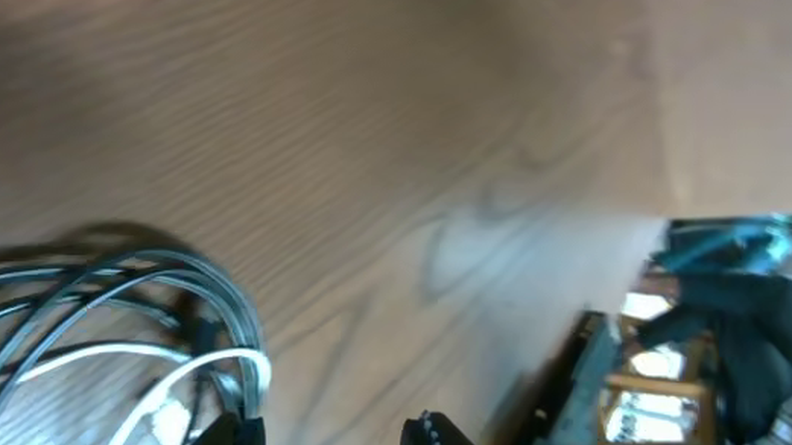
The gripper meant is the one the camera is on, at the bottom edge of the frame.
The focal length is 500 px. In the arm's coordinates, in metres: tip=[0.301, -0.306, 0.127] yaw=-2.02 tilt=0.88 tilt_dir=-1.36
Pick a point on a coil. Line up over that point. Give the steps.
Coil: pixel (41, 366)
Going straight down, the gripper lands at: (95, 359)
Offset right in the picture ~ -0.018 m
Offset up in the picture ~ -0.001 m
Picture right, in the arm's axes = (cos(yaw), sin(yaw)) = (cos(-2.02), sin(-2.02)) = (-0.434, -0.901)
Picture up, in the arm's axes = (-sin(yaw), cos(yaw)) = (0.901, -0.434)
Move = offset right * picture right + offset up * picture up = -0.018 * (-0.434, -0.901) + (-0.001) * (0.901, -0.434) = (0.007, 0.017) m
Target = tip + move = (0.301, -0.306) + (0.007, 0.017) = (0.308, -0.289) m
Length of the move = sqrt(0.007**2 + 0.017**2) = 0.018 m
Lined up before moving (within 0.02 m)? 0.018 < 0.02, so yes
